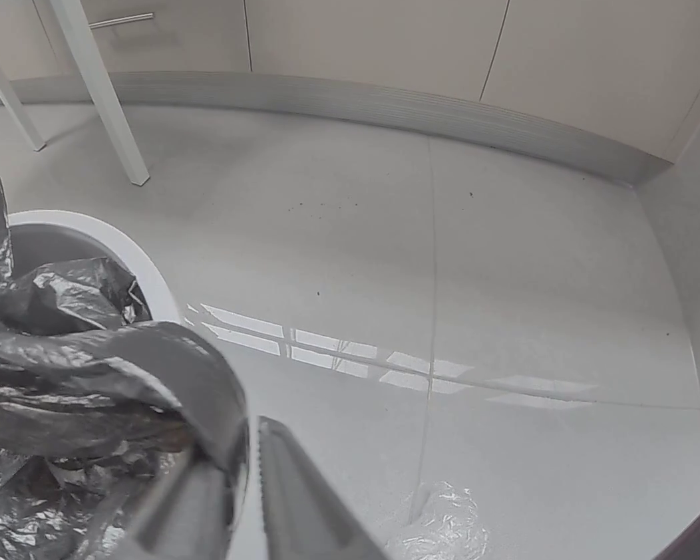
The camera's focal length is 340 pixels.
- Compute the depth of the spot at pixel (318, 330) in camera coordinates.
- 40.6 centimetres
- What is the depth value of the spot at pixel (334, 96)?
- 59.4 centimetres
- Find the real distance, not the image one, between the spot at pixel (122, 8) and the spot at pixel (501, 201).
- 72.3 centimetres
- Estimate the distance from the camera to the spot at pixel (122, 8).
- 38.9 centimetres
